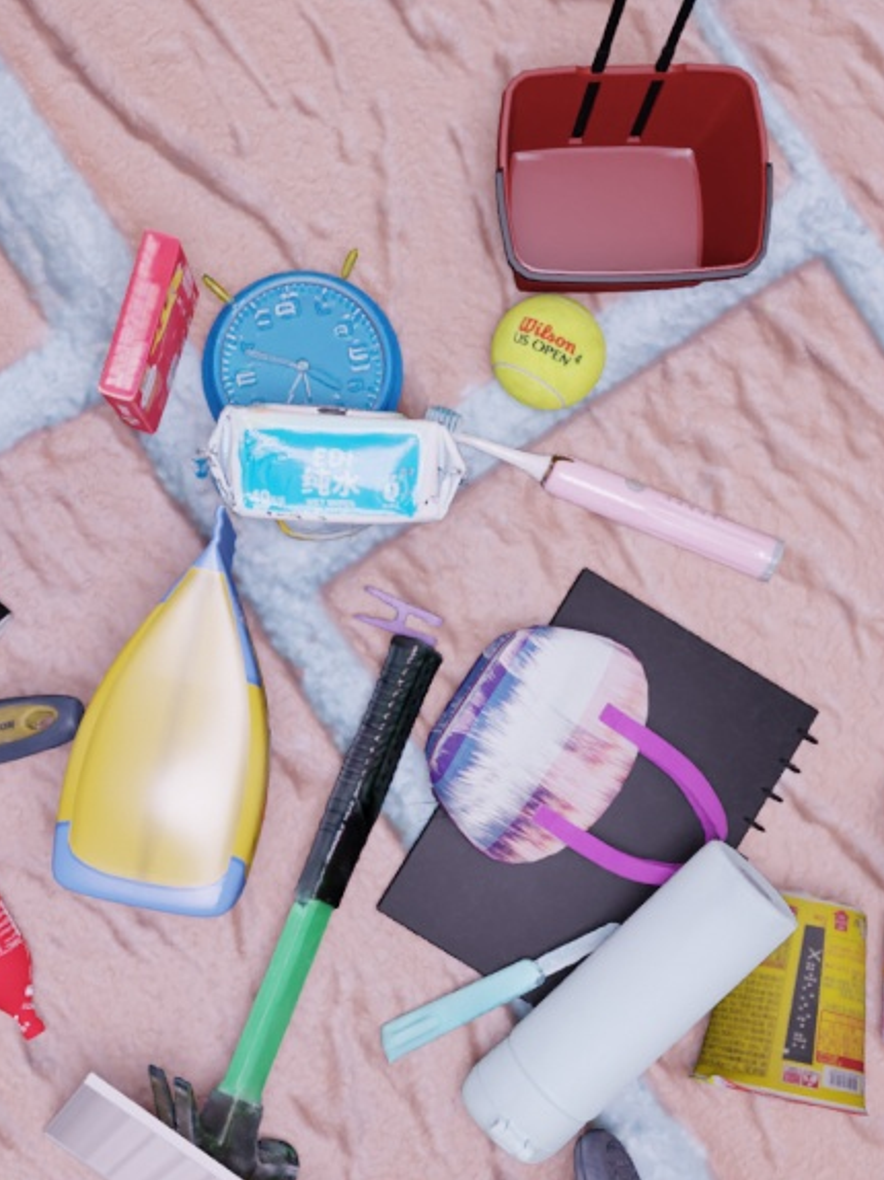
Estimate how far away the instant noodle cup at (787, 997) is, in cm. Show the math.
Edge pixels: (787, 894), (787, 1099)
True size parallel to the image plane ≈ 11.5 cm
Apparent size = 1099 - 894 = 205 px
Focal length ≈ 1890 px
Depth = focal length · true size / apparent size = 1890 · 11.5 / 205 = 106.0 cm
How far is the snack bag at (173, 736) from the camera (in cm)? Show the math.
Edge pixels: (225, 510), (137, 908)
True size parallel to the image plane ≈ 21.9 cm
Apparent size = √((225 - 137)² + (908 - 510)²) = 408 px
Depth = focal length · true size / apparent size = 1890 · 21.9 / 408 = 101.4 cm
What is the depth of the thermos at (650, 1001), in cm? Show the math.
Edge pixels: (487, 1137), (763, 876)
True size parallel to the image plane ≈ 20.7 cm
Apparent size = √((763 - 487)² + (1137 - 876)²) = 380 px
Depth = focal length · true size / apparent size = 1890 · 20.7 / 380 = 103.0 cm
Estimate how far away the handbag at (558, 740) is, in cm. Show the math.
Edge pixels: (434, 797), (721, 799)
True size parallel to the image plane ≈ 16.1 cm
Apparent size = √((721 - 434)² + (799 - 797)²) = 287 px
Depth = focal length · true size / apparent size = 1890 · 16.1 / 287 = 106.0 cm
